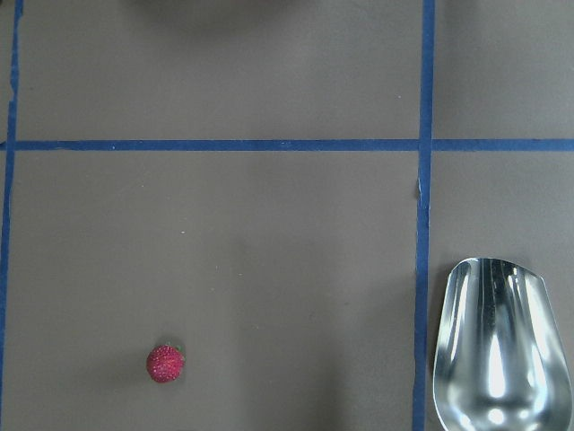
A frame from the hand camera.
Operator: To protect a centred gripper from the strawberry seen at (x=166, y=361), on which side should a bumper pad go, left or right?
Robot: Left
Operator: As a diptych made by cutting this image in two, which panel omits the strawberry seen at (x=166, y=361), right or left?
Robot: Right
